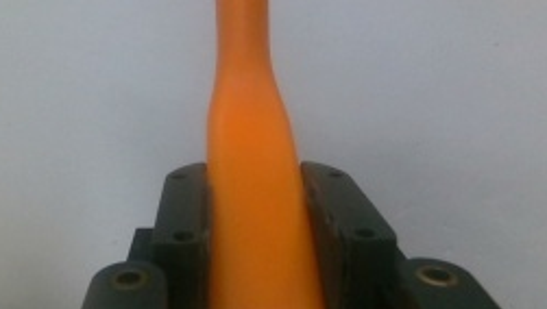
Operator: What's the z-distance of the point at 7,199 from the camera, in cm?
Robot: 18.9 centimetres or so.
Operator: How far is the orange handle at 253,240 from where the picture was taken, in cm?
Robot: It's roughly 8.6 centimetres from the lens.
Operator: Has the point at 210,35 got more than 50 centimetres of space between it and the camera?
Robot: no
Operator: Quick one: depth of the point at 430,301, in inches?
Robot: Approximately 2.6 inches.
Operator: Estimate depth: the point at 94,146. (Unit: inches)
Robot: Approximately 8.2 inches.
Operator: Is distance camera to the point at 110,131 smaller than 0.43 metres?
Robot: yes
